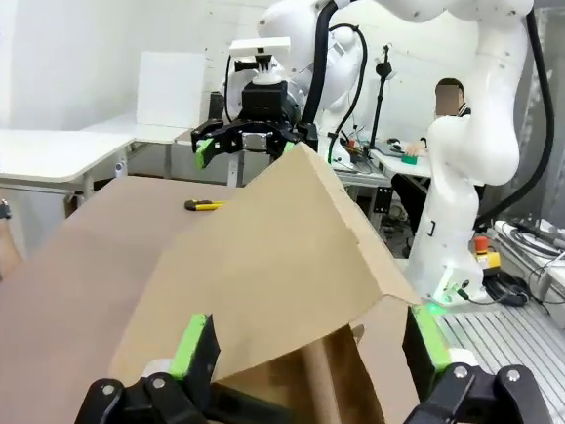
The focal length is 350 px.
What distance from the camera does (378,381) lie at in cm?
33.1

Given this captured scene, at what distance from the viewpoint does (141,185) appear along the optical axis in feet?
2.48

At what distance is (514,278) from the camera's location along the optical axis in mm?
785

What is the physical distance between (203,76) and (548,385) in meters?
1.94

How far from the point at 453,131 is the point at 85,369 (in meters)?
0.71

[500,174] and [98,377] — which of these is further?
[500,174]

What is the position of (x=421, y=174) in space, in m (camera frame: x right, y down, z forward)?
(0.718, -0.194, 1.733)

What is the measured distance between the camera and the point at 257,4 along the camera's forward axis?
2.64 meters

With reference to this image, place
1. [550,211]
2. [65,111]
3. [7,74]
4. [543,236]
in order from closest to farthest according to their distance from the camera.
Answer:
[543,236], [7,74], [65,111], [550,211]

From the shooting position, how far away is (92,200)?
0.63m

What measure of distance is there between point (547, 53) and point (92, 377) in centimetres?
391.9

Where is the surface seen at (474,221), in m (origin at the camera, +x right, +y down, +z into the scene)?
(0.410, 0.021, 0.679)

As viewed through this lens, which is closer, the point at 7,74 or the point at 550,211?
the point at 7,74

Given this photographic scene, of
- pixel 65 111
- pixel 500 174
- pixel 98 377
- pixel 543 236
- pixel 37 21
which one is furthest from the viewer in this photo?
pixel 65 111

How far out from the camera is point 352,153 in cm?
196.4

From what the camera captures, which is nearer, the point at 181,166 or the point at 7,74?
the point at 7,74

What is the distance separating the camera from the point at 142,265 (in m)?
0.47

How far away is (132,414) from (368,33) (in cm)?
332.0

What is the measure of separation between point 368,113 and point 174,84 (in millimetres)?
1784

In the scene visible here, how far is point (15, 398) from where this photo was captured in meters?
0.22

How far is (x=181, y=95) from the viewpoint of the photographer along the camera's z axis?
5.993 feet

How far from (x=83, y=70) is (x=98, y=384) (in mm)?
2466

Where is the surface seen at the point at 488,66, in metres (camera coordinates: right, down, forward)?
(0.353, -0.248, 0.499)
